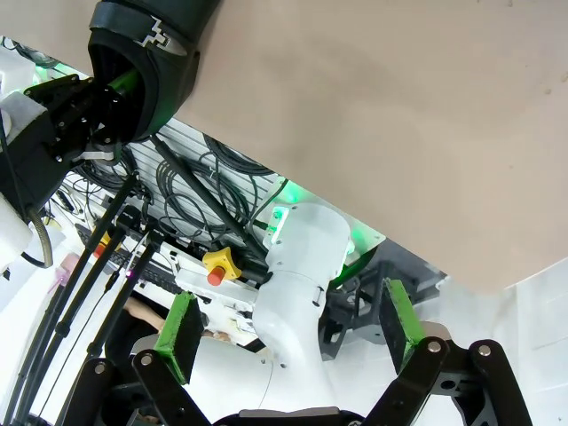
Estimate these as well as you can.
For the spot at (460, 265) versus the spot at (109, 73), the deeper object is the spot at (460, 265).
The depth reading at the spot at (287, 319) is 47.0 cm.
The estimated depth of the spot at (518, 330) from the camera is 108.1 cm.
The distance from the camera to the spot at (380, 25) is 21.0 cm.
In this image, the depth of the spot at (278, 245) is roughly 57.5 cm.
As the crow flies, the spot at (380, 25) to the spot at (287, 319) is 40.3 cm.
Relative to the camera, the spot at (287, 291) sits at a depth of 50.3 cm.
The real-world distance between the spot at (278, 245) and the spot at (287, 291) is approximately 10.0 cm.
